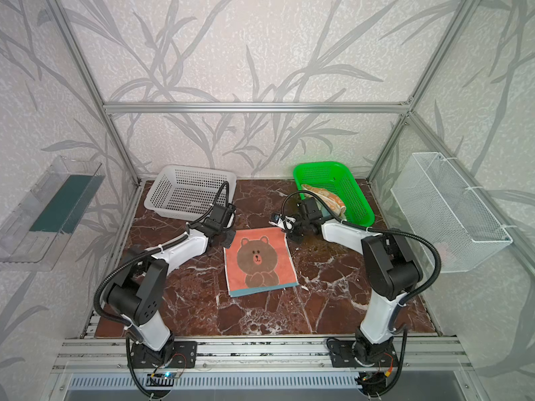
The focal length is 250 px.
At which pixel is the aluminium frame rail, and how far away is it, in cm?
(108, 107), 95.9 cm
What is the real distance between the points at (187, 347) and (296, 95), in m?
0.96
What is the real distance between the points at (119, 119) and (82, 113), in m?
0.16
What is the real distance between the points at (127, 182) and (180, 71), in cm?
61.2
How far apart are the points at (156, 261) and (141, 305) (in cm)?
8.2
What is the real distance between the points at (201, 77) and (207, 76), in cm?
2.4
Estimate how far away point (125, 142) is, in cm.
110.1
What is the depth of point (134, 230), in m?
1.05
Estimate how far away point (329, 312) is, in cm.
84.4
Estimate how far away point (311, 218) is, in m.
0.80
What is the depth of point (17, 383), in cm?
62.3
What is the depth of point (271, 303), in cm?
85.7
